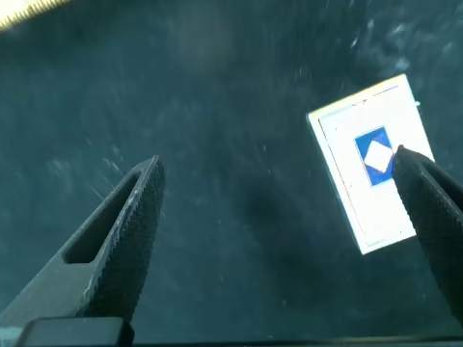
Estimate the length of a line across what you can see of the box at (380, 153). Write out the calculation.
Physical size ≈ 9.6 cm
Opposite edges: (356, 94), (413, 235)
Size in the image = √((413 - 356)² + (235 - 94)²) = 152 px
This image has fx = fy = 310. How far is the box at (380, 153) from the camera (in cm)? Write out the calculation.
Depth = focal length · physical size / size in the image = 310 · 9.6 / 152 = 19.6 cm
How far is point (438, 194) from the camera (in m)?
0.09
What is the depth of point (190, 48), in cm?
20.1
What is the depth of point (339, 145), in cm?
19.0
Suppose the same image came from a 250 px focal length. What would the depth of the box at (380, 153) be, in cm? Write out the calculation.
Depth = focal length · physical size / size in the image = 250 · 9.6 / 152 = 15.8 cm
